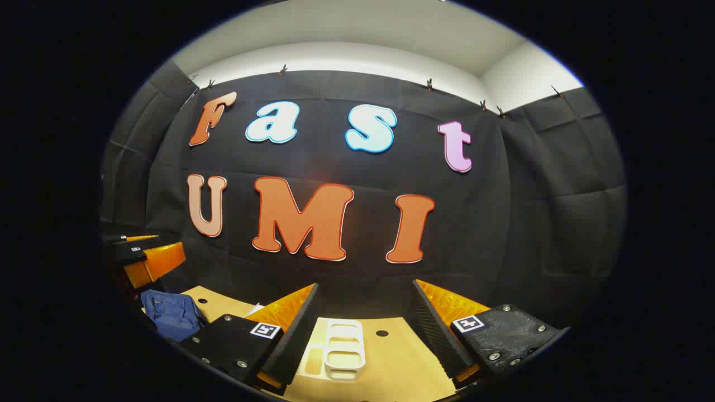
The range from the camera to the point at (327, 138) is 57 centimetres.
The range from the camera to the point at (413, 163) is 60 centimetres.
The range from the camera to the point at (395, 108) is 59 centimetres.
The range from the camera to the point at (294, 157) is 56 centimetres.
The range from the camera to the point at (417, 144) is 60 centimetres.
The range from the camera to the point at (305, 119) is 56 centimetres.
